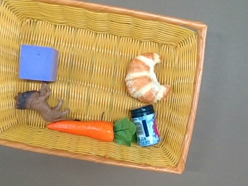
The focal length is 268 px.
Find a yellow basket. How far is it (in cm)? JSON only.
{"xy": [94, 47], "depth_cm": 55.1}
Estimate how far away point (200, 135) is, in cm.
58.1
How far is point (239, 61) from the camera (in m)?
0.56
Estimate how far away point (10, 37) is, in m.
0.52
